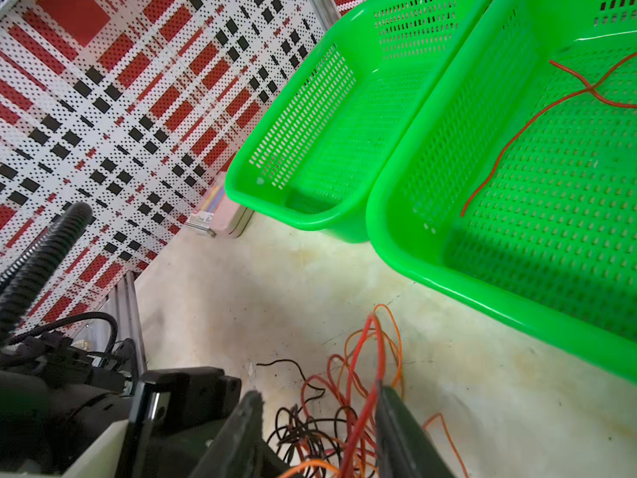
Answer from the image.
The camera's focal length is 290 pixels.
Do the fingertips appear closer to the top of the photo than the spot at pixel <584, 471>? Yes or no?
yes
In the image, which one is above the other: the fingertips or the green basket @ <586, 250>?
the green basket @ <586, 250>
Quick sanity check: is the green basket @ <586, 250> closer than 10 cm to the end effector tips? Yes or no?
no
